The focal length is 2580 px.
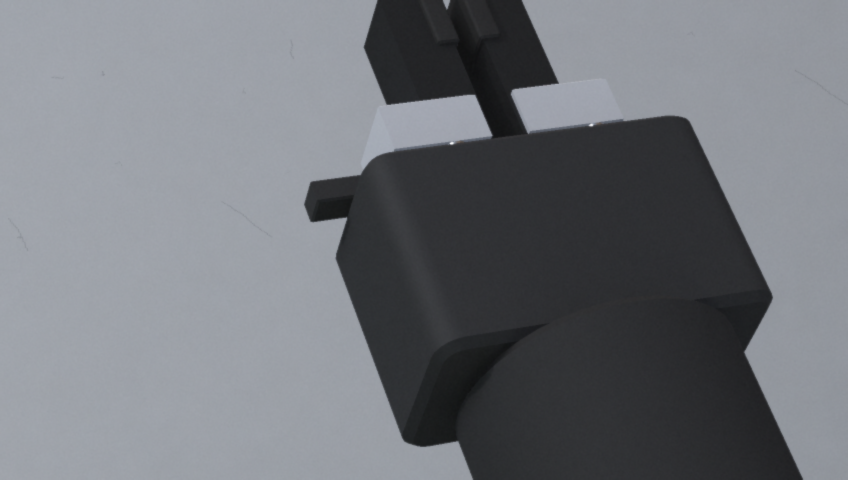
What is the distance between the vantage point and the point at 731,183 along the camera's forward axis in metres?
1.68

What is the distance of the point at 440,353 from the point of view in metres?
0.53

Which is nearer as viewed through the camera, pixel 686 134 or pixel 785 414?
pixel 686 134

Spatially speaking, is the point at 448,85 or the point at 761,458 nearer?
the point at 761,458

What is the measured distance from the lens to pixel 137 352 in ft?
5.36

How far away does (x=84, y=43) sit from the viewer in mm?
1719

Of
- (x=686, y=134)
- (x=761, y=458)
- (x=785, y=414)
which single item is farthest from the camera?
(x=785, y=414)

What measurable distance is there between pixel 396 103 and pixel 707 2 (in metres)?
1.16

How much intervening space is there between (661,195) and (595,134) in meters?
0.02

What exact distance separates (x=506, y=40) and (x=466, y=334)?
0.10 metres

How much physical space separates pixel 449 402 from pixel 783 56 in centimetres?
120.4

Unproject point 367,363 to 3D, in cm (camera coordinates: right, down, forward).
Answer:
(-3.6, 7.8, 163.3)

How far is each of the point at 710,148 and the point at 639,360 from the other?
46.48 inches

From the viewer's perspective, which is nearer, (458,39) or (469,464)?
(469,464)

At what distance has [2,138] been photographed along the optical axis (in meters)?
1.69

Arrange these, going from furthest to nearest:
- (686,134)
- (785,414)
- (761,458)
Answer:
(785,414)
(686,134)
(761,458)

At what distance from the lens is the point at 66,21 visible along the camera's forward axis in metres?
1.73

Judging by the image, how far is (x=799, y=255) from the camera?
1663mm

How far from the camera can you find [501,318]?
536mm

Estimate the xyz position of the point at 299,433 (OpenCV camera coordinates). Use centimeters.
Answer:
(-7.8, 12.1, 161.5)

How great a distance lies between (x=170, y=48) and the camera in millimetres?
1718

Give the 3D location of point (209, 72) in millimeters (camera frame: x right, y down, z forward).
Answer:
(-143, -111, 1712)

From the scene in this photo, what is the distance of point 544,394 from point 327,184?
0.254ft
